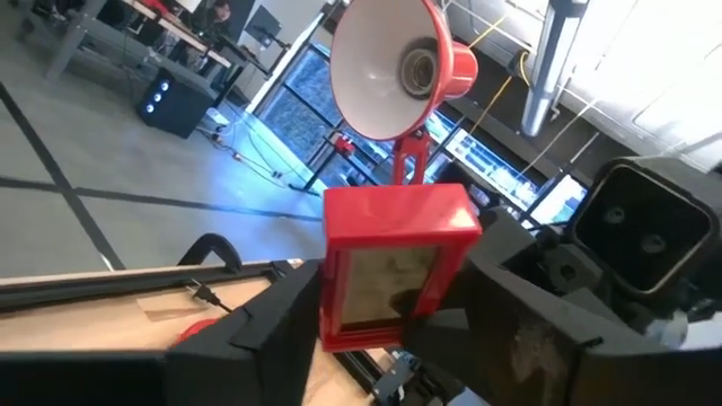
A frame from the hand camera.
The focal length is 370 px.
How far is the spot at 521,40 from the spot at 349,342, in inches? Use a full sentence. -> The direct distance between the spot at 521,40 and the spot at 349,342 works out to 175.8 in.
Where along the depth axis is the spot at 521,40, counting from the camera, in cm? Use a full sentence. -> The estimated depth of the spot at 521,40 from the camera is 384.1 cm.
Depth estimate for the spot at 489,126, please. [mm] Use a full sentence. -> The distance between the lens and the spot at 489,126 is 3973 mm.
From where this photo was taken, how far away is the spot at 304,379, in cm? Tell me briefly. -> The spot at 304,379 sits 8.3 cm from the camera.
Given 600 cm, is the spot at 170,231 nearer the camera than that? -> yes
